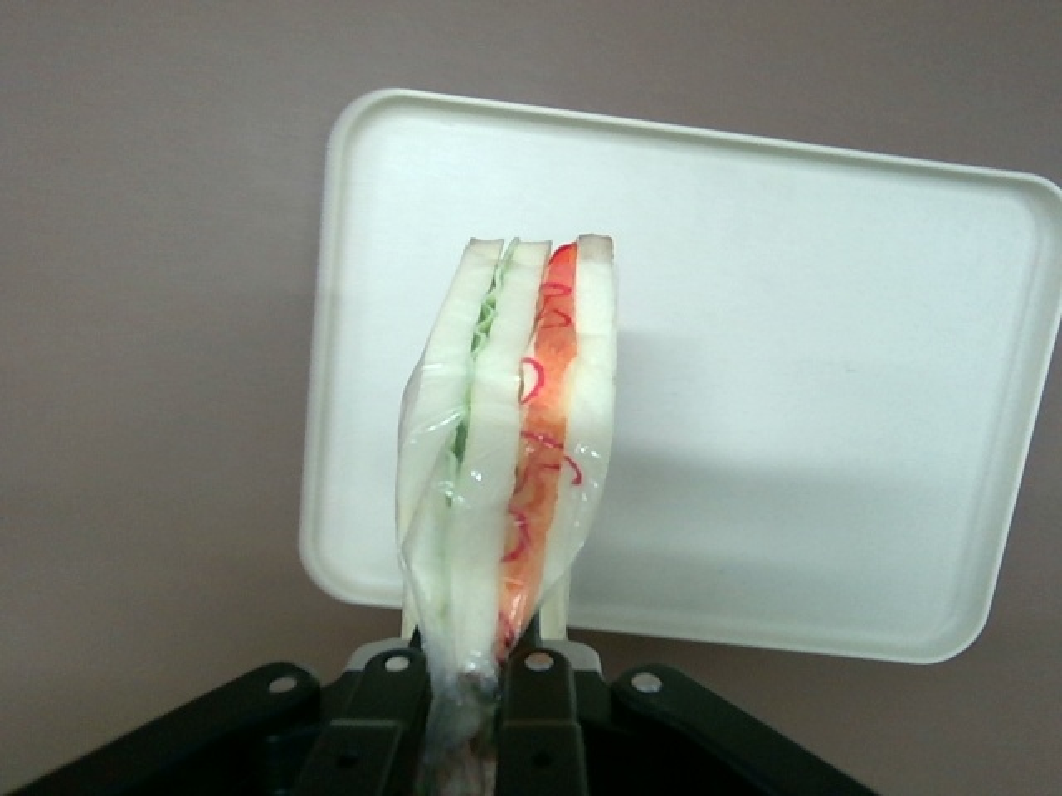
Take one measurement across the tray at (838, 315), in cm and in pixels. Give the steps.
Actual size ≈ 26.8 cm
Edges: (650, 633), (705, 132)
Size in pixels = sqrt((705 - 650)^2 + (633 - 132)^2) = 504 px
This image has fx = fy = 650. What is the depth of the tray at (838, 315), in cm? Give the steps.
Depth = focal length * actual size / size in pixels = 650 * 26.8 / 504 = 34.6 cm
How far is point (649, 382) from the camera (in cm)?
33.9
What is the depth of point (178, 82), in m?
0.318
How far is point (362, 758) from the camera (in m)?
0.086
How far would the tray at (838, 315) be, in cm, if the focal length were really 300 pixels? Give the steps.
Depth = focal length * actual size / size in pixels = 300 * 26.8 / 504 = 16.0 cm
